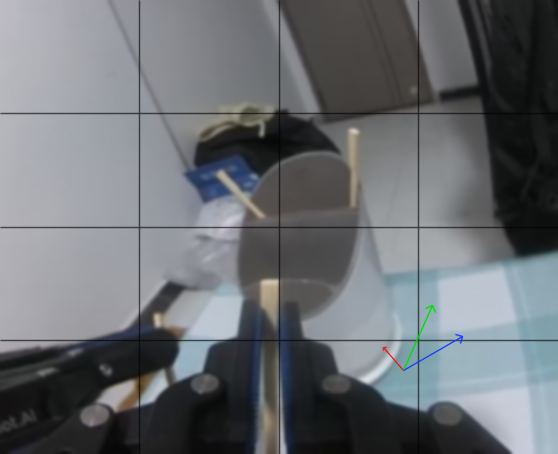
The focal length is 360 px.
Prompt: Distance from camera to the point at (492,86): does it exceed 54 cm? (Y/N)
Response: N

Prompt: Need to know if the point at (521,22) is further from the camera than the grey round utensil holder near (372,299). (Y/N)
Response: Y

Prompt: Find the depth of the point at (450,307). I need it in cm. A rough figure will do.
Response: 32 cm

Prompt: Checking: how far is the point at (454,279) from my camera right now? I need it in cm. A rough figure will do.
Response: 34 cm

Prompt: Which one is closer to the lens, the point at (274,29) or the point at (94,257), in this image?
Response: the point at (94,257)

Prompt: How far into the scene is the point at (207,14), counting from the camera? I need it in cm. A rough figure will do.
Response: 164 cm

